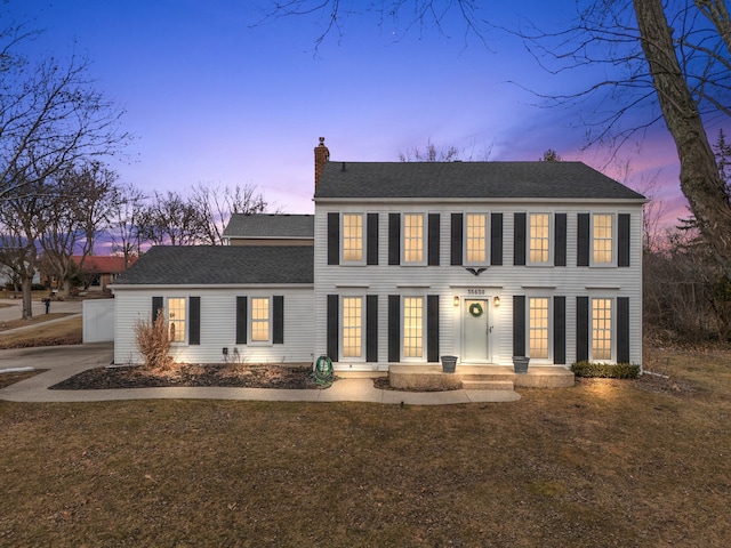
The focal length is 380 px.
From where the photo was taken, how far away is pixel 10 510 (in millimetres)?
5316

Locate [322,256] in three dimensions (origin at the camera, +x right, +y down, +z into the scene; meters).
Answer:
(-1.46, -0.61, 12.93)

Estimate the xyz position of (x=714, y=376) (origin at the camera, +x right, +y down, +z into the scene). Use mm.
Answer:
(11982, 3510, 12984)

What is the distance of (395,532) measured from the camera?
489 cm

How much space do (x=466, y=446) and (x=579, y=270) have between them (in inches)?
321

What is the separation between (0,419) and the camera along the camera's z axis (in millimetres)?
8688

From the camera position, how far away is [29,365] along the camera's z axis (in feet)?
44.8

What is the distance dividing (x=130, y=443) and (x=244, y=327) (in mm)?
6701

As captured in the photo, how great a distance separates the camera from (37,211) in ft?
33.6

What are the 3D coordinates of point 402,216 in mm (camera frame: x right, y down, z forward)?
(1273, -1978, 12969)

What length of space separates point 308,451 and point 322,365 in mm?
4657

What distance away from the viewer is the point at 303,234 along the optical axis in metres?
25.6

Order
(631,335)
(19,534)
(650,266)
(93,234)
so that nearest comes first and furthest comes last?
(19,534) → (631,335) → (650,266) → (93,234)

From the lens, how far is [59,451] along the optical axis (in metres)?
7.13

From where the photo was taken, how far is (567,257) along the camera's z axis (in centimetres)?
1271

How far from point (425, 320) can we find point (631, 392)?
245 inches

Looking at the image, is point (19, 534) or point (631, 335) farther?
point (631, 335)

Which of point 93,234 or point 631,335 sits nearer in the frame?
point 631,335

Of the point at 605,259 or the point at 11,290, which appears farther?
the point at 11,290

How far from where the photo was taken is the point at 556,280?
1270 cm

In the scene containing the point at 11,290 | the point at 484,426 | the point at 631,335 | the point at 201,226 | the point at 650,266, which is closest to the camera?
the point at 484,426

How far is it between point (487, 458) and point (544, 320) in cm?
714

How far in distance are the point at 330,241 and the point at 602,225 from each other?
920cm
